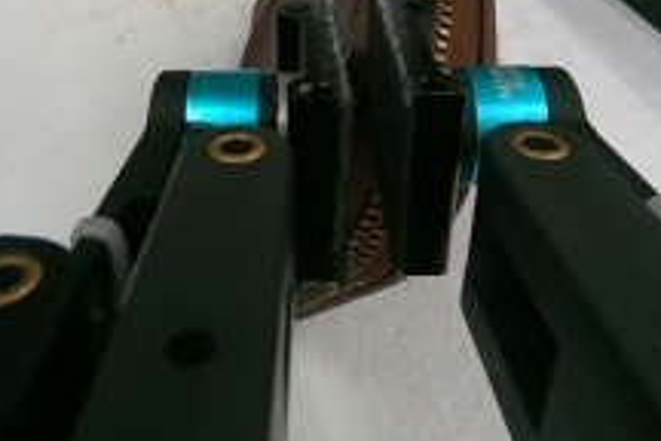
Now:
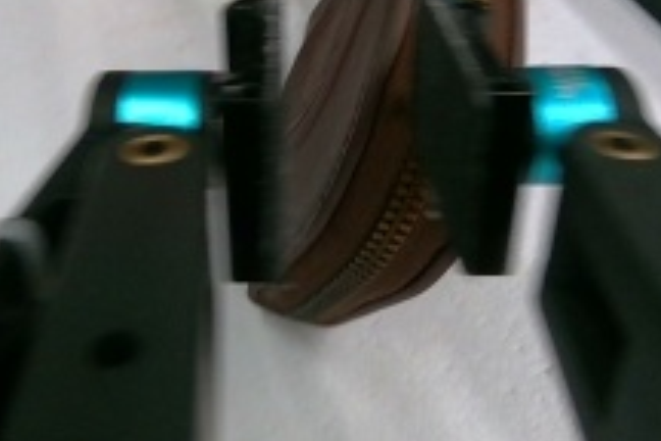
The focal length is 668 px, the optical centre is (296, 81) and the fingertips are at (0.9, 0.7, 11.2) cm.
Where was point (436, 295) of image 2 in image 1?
[391, 293]
